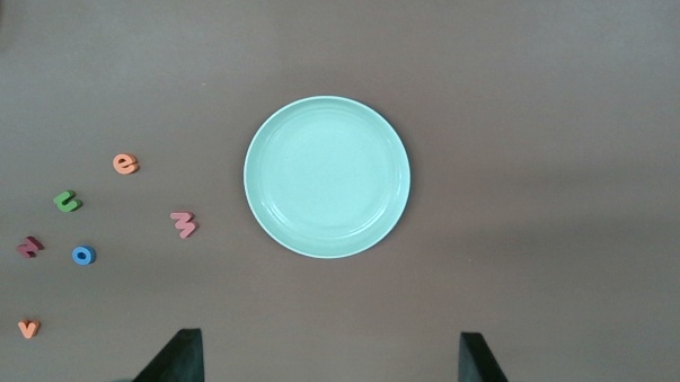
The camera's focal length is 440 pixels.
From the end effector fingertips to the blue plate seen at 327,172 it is 38.6 cm.
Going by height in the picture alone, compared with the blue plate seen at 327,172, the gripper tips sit lower.
